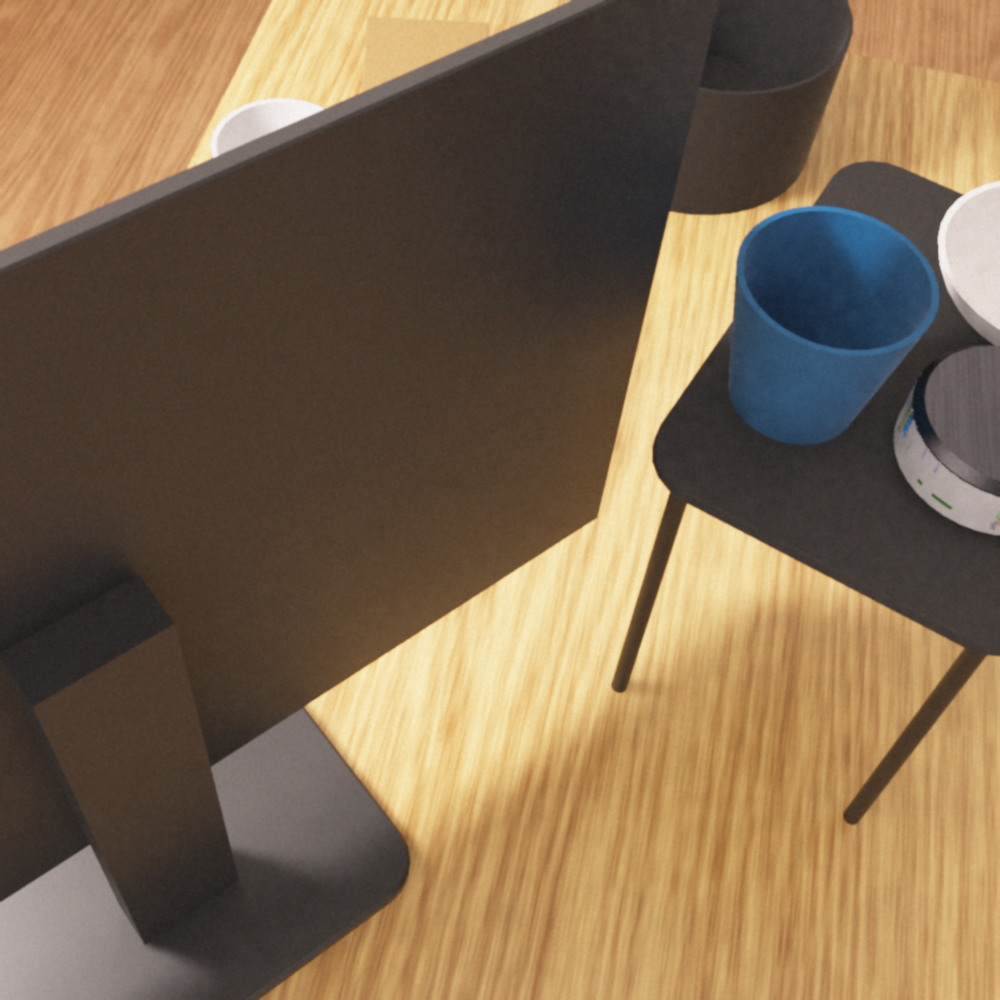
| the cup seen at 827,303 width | 101 millimeters. |
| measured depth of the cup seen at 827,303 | 619 millimeters. |
